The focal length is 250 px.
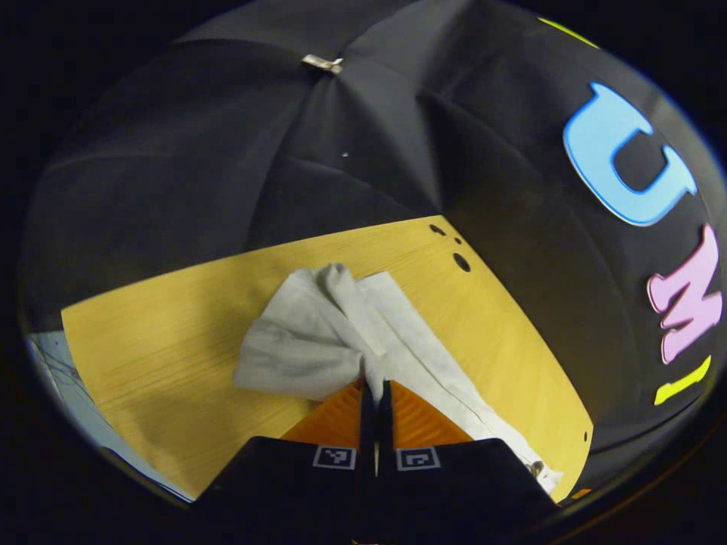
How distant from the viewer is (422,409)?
0.096 metres

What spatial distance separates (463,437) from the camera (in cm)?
6.8

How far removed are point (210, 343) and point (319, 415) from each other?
119 mm

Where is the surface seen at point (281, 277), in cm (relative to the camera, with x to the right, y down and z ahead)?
(-8.3, 0.5, 23.6)

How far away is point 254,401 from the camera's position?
14.0 cm

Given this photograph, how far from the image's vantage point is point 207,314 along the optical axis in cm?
16.8

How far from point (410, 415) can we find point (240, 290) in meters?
0.182

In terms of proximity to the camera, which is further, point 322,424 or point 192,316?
point 192,316

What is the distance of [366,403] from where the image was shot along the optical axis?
106mm

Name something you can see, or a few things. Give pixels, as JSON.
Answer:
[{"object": "tabletop", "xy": [160, 341]}, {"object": "trousers", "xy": [349, 333]}]

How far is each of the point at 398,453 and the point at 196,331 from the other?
17.2 centimetres

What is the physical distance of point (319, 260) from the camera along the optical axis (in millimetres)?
283

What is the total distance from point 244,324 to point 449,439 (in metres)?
0.175

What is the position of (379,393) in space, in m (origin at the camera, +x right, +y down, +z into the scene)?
(0.008, 0.076, 0.119)

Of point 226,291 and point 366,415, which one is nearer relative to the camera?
point 366,415

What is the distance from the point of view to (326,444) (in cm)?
6.6

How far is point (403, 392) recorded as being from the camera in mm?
114

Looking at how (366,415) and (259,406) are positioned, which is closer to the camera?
(366,415)
